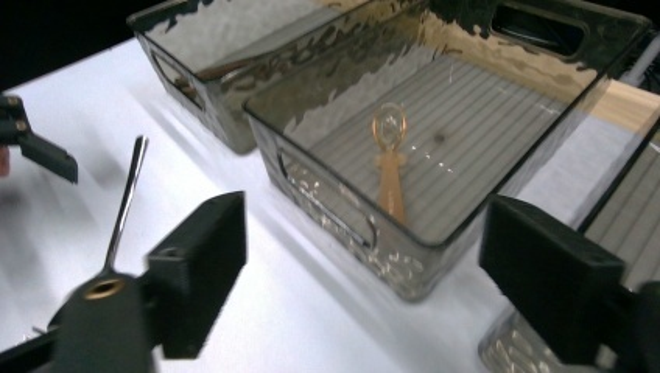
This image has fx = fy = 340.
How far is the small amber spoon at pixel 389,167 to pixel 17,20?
52.8 cm
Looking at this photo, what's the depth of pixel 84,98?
37.3 cm
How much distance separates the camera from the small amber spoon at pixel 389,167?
26.9 cm
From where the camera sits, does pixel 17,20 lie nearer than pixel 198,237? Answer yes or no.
No
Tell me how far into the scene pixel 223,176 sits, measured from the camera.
28.3 cm
